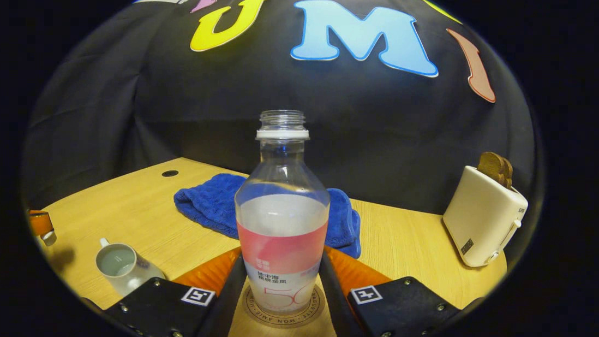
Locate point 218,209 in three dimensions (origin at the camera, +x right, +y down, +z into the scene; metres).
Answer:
(-0.143, 0.083, 0.278)

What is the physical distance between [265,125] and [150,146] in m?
1.013

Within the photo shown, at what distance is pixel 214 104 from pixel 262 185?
1.712 ft

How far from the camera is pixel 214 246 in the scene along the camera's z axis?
0.216 metres

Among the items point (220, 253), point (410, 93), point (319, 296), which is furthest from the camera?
point (410, 93)

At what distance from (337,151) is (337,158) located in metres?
0.020

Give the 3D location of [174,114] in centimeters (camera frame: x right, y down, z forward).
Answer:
(-51.3, -26.5, 56.1)

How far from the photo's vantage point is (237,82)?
429 millimetres

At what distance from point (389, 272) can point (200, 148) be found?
2.219 ft

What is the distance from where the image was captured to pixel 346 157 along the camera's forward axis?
0.410 metres

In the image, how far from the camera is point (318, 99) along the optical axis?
382 millimetres

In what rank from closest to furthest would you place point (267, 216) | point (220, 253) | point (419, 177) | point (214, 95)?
point (267, 216) < point (220, 253) < point (419, 177) < point (214, 95)

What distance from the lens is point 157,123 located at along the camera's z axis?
62.8 cm

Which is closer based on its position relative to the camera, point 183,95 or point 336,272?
point 336,272

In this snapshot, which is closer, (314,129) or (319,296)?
(319,296)

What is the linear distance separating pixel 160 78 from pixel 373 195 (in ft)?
3.349

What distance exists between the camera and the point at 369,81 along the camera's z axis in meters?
0.328

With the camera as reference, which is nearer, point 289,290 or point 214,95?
point 289,290

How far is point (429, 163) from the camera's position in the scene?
0.338 meters

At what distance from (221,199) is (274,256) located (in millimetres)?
259

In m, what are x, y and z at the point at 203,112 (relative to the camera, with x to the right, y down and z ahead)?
(-0.321, -0.223, 0.499)

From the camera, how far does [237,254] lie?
115 millimetres

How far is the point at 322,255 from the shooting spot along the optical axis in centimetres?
11.7
